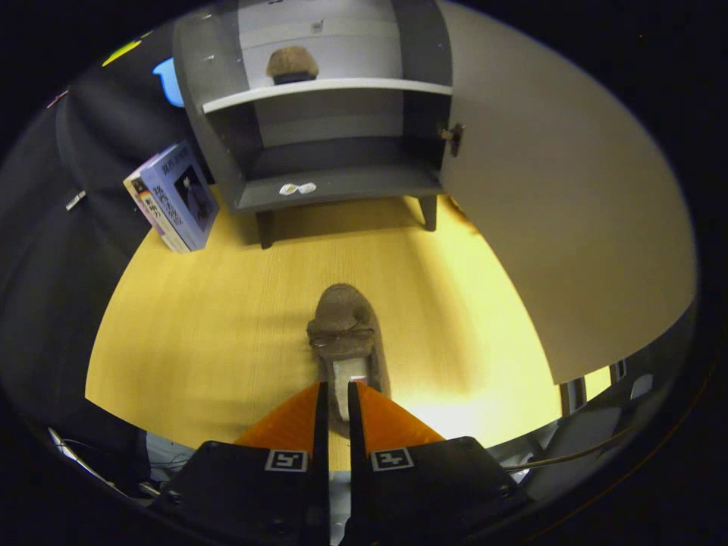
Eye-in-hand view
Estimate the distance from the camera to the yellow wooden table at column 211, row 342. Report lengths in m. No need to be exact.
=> 0.32
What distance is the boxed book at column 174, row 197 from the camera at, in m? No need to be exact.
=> 0.33
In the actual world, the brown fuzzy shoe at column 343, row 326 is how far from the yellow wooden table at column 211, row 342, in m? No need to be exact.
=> 0.23
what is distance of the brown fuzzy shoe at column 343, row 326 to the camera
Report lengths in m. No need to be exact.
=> 0.26
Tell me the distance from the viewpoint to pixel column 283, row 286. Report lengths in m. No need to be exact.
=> 0.39
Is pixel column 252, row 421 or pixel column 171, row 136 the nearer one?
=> pixel column 252, row 421
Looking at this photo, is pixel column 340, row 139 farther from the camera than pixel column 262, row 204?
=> Yes.
